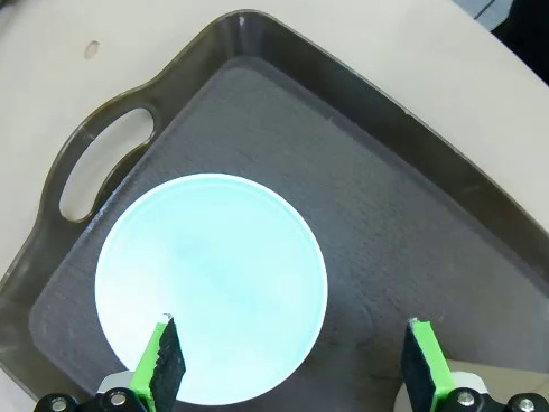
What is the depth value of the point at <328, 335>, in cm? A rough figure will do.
24 centimetres
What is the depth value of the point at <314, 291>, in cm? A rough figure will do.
19 centimetres
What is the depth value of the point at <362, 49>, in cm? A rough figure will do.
28 centimetres
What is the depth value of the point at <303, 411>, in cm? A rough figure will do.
23 centimetres
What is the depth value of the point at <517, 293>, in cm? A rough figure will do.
26 centimetres
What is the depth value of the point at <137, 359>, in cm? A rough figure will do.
18 centimetres
